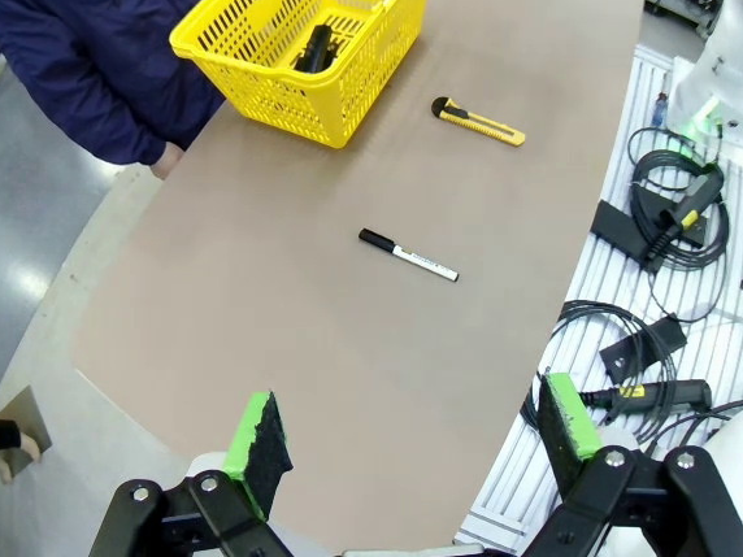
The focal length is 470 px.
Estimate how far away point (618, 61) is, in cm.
69.0
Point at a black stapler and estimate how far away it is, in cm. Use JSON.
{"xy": [313, 49], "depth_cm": 68.5}
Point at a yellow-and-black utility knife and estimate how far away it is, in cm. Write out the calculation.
Pixel: (478, 121)
Endpoints: (432, 102), (521, 145)
Size in pixels = sqrt((521 - 432)^2 + (145 - 102)^2) = 99 px
Real size ≈ 14.5 cm
Distance = focal length * real size / size in pixels = 470 * 14.5 / 99 = 68.8 cm
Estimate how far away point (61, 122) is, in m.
0.707
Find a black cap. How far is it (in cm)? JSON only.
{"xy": [377, 240], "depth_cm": 59.8}
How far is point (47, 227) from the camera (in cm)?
176.2
